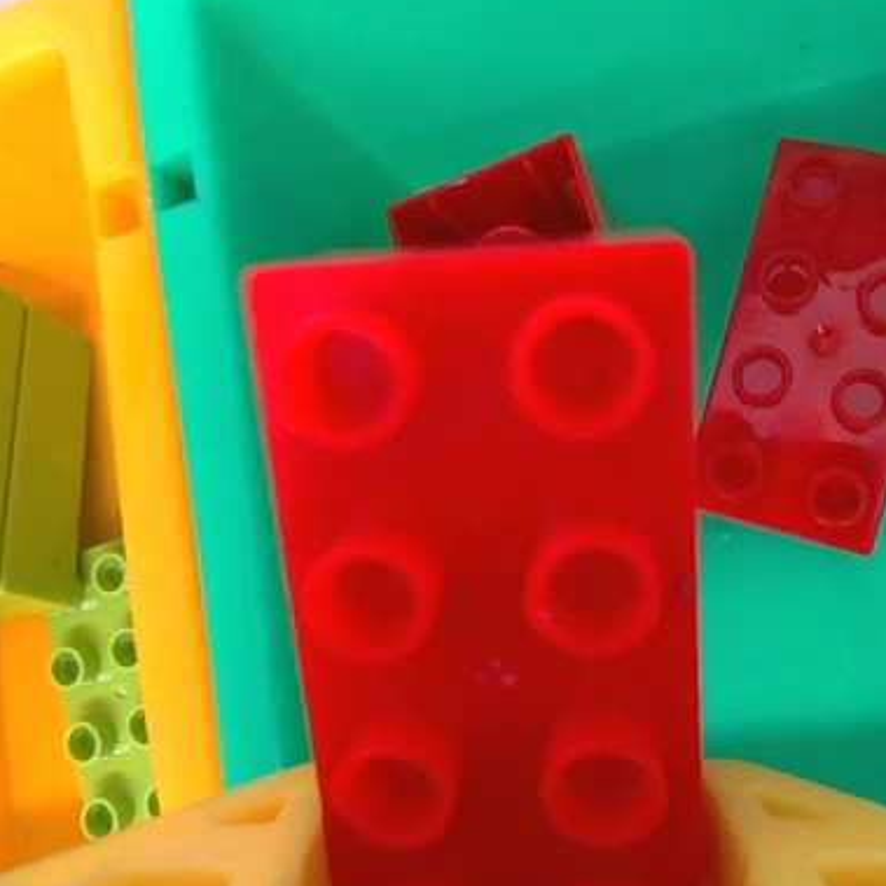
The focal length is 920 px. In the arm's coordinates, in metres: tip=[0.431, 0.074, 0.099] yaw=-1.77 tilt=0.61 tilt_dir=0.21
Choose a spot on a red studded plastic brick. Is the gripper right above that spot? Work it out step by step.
Red studded plastic brick: pixel (485, 555)
Where the gripper would land: (522, 810)
Offset right in the image ≈ 0.005 m, after correcting for the viewing angle (in raw pixels, the point is left of the landing spot)
Offset up in the image ≈ 0.026 m
Image right, in the arm's axes = (cos(yaw), sin(yaw)) = (cos(-1.77), sin(-1.77)) = (-0.198, -0.980)
Image up, in the arm's axes = (-sin(yaw), cos(yaw)) = (0.980, -0.198)
Move = offset right * image right + offset up * image up = 0.005 * (-0.198, -0.980) + 0.026 * (0.980, -0.198) = (0.024, -0.010) m
New position = tip + move = (0.431, 0.074) + (0.024, -0.010) = (0.455, 0.064) m
Distance to move = sqrt(0.024^2 + (-0.010)^2) = 0.026 m
Lined up (within 0.02 m)? 0.026 >= 0.02, so no
